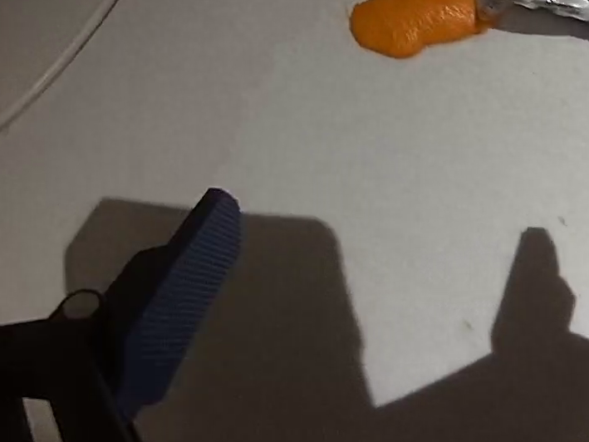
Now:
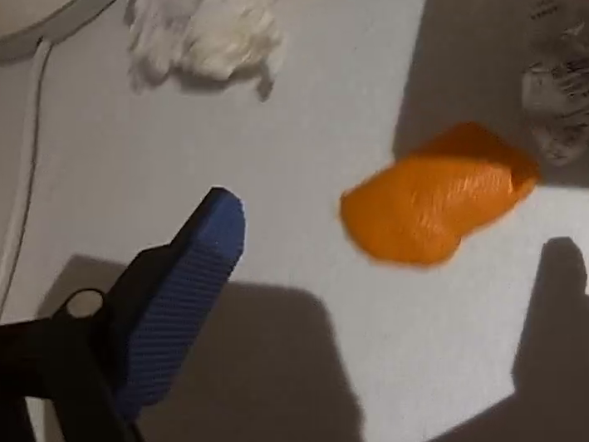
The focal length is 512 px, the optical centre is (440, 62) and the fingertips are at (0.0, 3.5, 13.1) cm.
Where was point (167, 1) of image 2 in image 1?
out of view
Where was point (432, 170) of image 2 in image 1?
out of view
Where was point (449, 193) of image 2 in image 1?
[426, 13]
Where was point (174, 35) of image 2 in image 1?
out of view
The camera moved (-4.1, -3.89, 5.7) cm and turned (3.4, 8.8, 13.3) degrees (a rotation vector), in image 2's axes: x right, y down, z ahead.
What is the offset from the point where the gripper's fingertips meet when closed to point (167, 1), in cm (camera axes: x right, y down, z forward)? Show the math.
Same point in image 1: out of view, so can't triangulate
Depth ≈ 17.6 cm
Right of the camera ≈ -10.5 cm
Down from the camera ≈ -2.4 cm
From the fingertips = (right, down, depth) − fingertips = (-10.5, -2.4, 17.6) − (0.0, 3.5, 13.1) = (-10.5, -5.9, 4.5) cm
Is that point where the fingertips would close? no
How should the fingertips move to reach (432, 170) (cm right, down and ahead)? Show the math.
Same point in image 1: out of view, so can't triangulate
Depth ≈ 14.2 cm
Right of the camera = (x − centre x) × depth / focal length = (432 − 440) × 14.2 / 512 = -0.2 cm
Down from the camera = (y − centre y) × depth / focal length = (170 − 62) × 14.2 / 512 = 3.0 cm
From the fingertips = (right, down, depth) − fingertips = (-0.2, 3.0, 14.2) − (0.0, 3.5, 13.1) = (-0.2, -0.5, 1.1) cm
Is that point where the fingertips would close? maybe
